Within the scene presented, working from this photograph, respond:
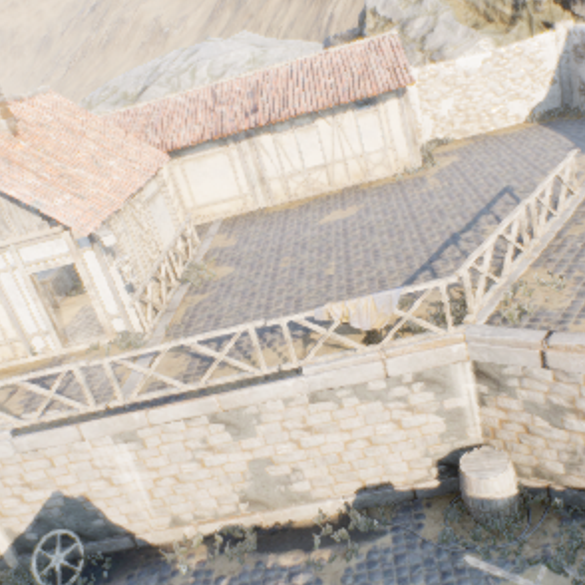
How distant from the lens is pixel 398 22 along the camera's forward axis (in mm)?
29816

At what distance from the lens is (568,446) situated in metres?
11.1

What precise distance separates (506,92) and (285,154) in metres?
9.14

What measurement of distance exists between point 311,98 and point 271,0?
51.1 metres

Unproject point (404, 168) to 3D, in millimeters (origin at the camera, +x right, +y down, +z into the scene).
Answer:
(4035, -4420, 22779)

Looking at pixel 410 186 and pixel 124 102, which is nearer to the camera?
pixel 410 186

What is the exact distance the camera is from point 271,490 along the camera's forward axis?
12931mm

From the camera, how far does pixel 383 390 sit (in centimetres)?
1186

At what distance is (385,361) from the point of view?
452 inches

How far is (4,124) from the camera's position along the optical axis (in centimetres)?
1569

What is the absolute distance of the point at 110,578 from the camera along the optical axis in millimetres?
13066

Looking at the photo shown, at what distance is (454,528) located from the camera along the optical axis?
11765 millimetres

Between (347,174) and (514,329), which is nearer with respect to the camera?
(514,329)

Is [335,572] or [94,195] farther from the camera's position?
[94,195]

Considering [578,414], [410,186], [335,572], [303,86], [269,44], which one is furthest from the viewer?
[269,44]

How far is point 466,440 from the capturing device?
12212 mm

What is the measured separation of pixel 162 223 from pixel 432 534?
1162cm

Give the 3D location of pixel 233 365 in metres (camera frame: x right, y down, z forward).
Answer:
(-1.09, 1.37, 11.94)

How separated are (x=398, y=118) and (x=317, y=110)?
2.99m

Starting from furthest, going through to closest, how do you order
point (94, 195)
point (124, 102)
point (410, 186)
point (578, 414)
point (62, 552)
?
point (124, 102), point (410, 186), point (94, 195), point (62, 552), point (578, 414)

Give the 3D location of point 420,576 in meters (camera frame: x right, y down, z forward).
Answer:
(2.25, 4.97, 11.01)

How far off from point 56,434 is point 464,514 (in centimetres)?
805

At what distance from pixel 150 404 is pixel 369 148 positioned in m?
13.8
